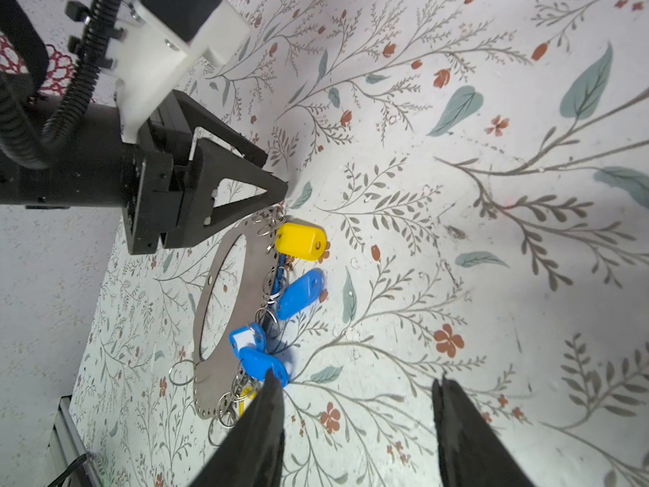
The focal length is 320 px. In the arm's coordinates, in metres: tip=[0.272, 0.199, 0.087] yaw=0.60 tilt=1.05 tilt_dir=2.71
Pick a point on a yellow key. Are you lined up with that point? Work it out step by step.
Yellow key: at (299, 241)
Going straight down, the gripper lands at: (465, 379)
Offset right in the image ≈ -0.109 m
Offset up in the image ≈ 0.080 m
Image right, in the arm's axes = (cos(yaw), sin(yaw)) = (cos(0.60), sin(0.60)) = (0.825, 0.565)
Image up, in the arm's axes = (-sin(yaw), cos(yaw)) = (-0.565, 0.825)
Move = offset right · image right + offset up · image up = -0.109 · (0.825, 0.565) + 0.080 · (-0.565, 0.825) = (-0.135, 0.004) m
Goal = tip + move = (0.272, 0.199) + (-0.135, 0.004) = (0.137, 0.203) m
Length of the move = √((-0.135)² + 0.004²) = 0.135 m
Lined up (within 0.02 m)? 0.135 ≥ 0.02, so no
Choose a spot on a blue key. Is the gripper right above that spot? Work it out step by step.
Blue key: at (305, 289)
Going straight down, the gripper lands at: (465, 379)
Offset right in the image ≈ -0.103 m
Offset up in the image ≈ 0.048 m
Image right, in the arm's axes = (cos(yaw), sin(yaw)) = (cos(0.60), sin(0.60)) = (0.825, 0.565)
Image up, in the arm's axes = (-sin(yaw), cos(yaw)) = (-0.565, 0.825)
Move = offset right · image right + offset up · image up = -0.103 · (0.825, 0.565) + 0.048 · (-0.565, 0.825) = (-0.112, -0.019) m
Goal = tip + move = (0.272, 0.199) + (-0.112, -0.019) = (0.160, 0.180) m
Length of the move = √((-0.112)² + (-0.019)²) = 0.114 m
Lined up (within 0.02 m)? 0.114 ≥ 0.02, so no
